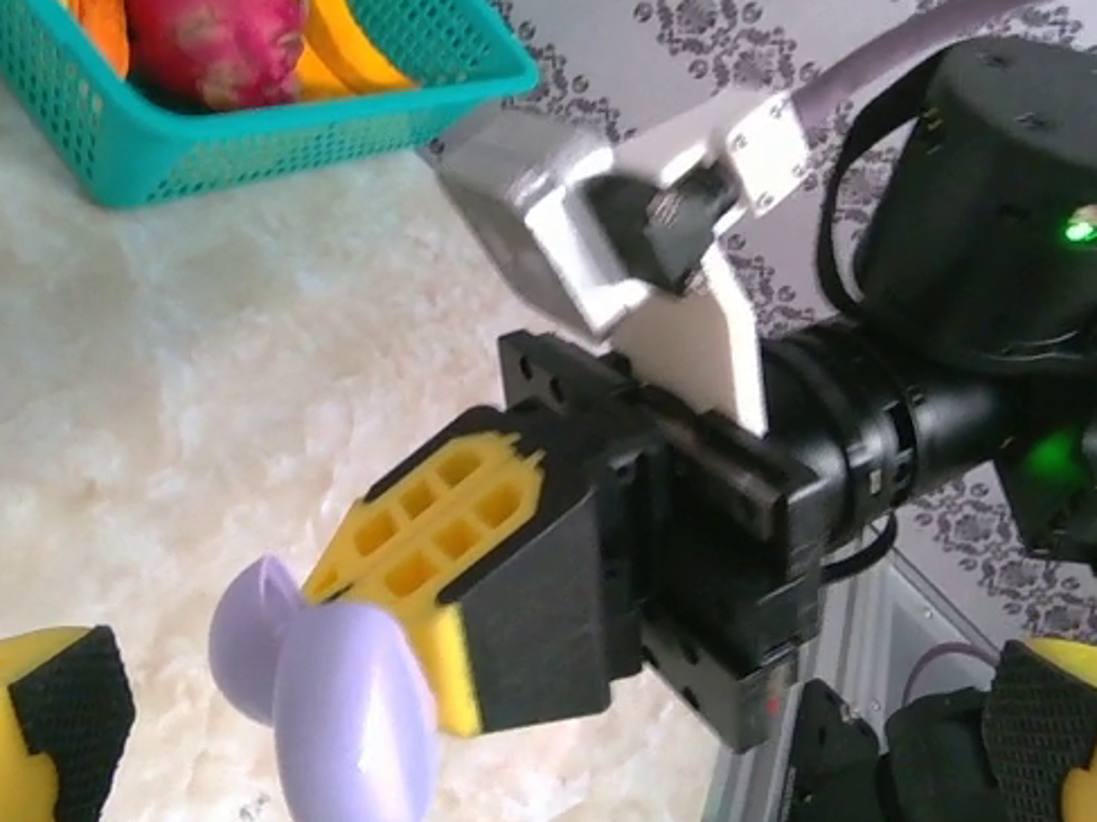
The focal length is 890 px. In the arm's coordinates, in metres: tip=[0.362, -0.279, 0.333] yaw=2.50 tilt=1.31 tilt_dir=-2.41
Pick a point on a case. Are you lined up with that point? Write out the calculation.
Case: at (330, 710)
Spot straight below the gripper: below the picture
Offset right in the picture ≈ 0.000 m
Offset up in the picture ≈ 0.018 m
Picture right, in the arm's axes = (cos(yaw), sin(yaw)) = (cos(2.50), sin(2.50)) = (-0.801, 0.598)
Picture up, in the arm's axes = (-sin(yaw), cos(yaw)) = (-0.598, -0.801)
Move = offset right × picture right + offset up × picture up = 0.000 × (-0.801, 0.598) + 0.018 × (-0.598, -0.801) = (-0.011, -0.014) m
New position = tip + move = (0.362, -0.279) + (-0.011, -0.014) = (0.351, -0.293) m
Distance to move = √((-0.011)² + (-0.014)²) = 0.018 m
Lined up (within 0.02 m)? 0.018 < 0.02, so yes
